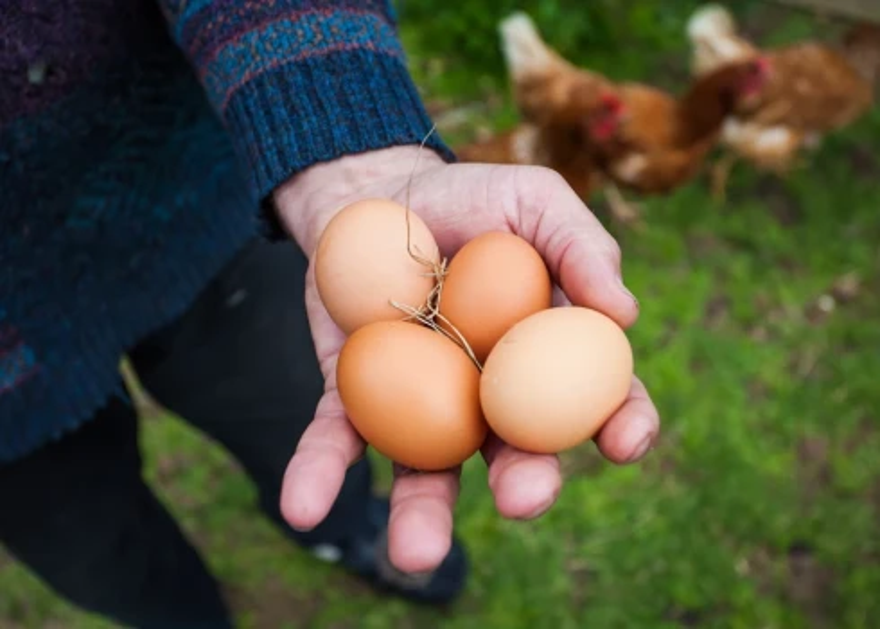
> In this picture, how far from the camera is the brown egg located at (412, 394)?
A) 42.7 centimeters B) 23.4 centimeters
A)
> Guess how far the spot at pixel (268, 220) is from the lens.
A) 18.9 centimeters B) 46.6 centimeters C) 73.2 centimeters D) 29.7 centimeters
B)
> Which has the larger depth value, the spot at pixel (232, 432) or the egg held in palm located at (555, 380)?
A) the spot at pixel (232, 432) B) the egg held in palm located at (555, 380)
A)
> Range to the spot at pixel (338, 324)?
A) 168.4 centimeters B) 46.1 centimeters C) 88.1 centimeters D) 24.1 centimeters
B)
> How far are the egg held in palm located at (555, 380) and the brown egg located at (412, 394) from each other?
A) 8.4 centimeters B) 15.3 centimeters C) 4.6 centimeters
C)
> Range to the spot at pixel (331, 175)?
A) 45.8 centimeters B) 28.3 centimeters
A)
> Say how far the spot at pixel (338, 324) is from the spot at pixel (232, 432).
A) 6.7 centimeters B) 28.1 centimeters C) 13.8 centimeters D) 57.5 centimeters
C)
